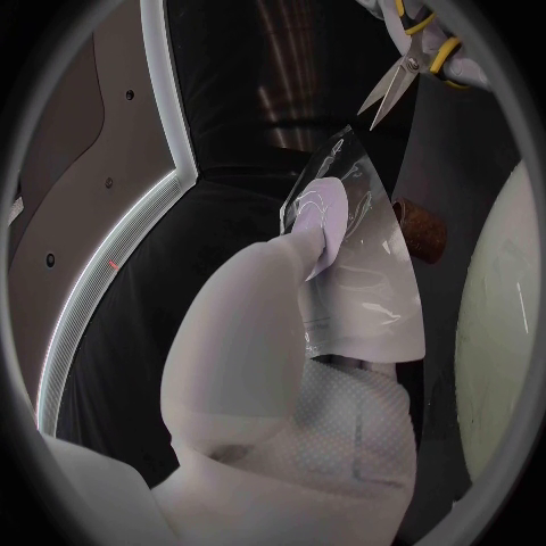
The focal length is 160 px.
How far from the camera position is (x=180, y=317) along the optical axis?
1.875 feet
